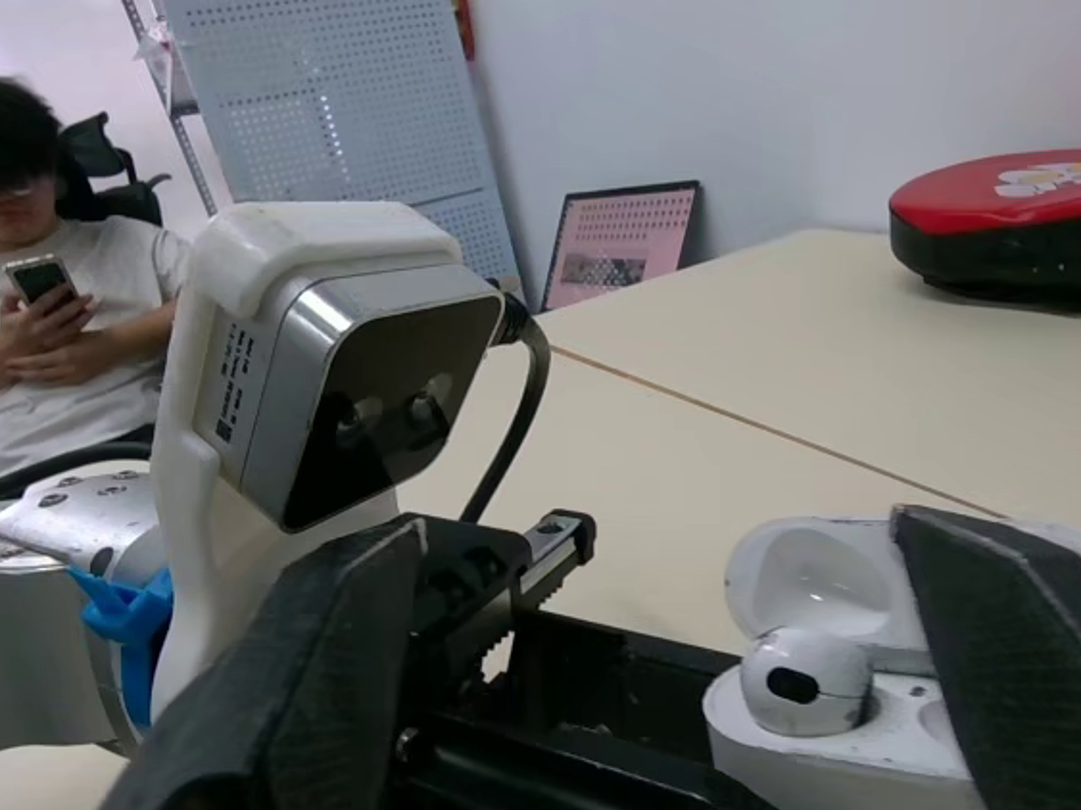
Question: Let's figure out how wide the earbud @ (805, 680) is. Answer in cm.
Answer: 1.6 cm

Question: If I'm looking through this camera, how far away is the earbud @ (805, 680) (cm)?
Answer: 9.2 cm

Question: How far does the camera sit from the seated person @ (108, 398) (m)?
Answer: 1.015 m

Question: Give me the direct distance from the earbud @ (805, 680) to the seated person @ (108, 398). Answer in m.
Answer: 1.168 m

